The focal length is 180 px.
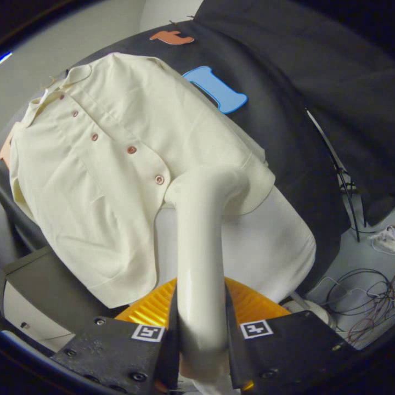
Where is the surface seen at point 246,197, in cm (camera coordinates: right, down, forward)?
(7.0, -0.1, 24.9)

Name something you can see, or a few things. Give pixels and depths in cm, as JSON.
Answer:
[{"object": "orange ribbed dome", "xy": [155, 310], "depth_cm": 8.7}, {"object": "cream short-sleeved shirt", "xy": [105, 164], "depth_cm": 25.4}, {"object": "white form", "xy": [264, 241], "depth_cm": 24.7}, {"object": "garment steamer", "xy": [198, 247], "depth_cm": 11.9}]

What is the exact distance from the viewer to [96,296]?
0.781 ft

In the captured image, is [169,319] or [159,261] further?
[159,261]

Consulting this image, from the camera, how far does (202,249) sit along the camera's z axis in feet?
0.390

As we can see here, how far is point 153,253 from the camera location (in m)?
0.251

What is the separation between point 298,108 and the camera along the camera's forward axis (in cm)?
58.2

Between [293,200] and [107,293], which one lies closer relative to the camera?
[107,293]

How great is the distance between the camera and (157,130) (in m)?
0.265

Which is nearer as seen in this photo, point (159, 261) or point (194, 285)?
point (194, 285)

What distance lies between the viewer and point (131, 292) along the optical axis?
249mm

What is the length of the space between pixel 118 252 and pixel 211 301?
20.6 centimetres

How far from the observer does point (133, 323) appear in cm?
6.4

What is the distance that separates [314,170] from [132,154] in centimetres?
72.4

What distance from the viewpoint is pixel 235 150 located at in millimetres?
246

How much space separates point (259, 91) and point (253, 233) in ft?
2.147

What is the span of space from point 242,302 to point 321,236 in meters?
0.904

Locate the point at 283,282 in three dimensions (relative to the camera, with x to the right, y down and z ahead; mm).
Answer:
(142, 160, 239)
